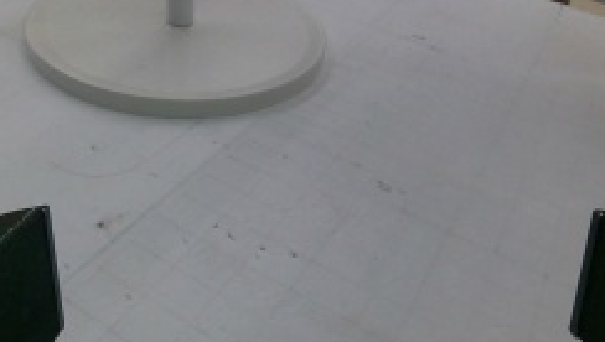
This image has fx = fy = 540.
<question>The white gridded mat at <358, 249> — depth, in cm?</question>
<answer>The camera is 25.8 cm from the white gridded mat at <358, 249>.</answer>
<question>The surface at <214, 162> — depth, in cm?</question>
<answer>The camera is 29.1 cm from the surface at <214, 162>.</answer>
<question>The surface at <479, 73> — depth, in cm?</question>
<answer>The camera is 42.8 cm from the surface at <479, 73>.</answer>
